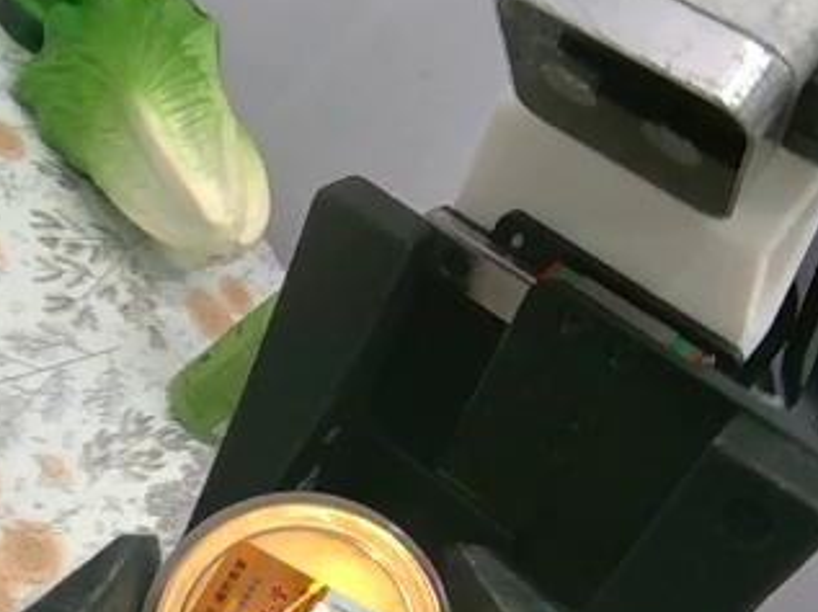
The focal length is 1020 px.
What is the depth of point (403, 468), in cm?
20.5
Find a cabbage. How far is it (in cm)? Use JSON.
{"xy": [127, 99], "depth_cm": 56.5}
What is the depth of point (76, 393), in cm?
51.7
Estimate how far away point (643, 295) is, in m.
0.174
